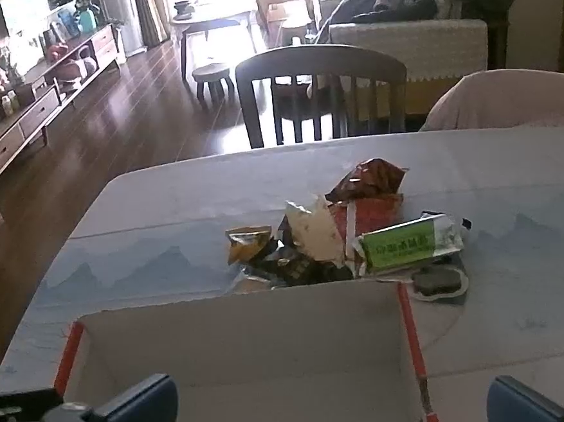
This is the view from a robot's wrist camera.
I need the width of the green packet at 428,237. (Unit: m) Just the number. 0.044
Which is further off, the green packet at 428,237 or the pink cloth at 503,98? pink cloth
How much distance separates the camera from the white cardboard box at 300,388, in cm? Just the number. 41.5
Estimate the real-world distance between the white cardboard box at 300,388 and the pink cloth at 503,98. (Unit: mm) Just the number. 742
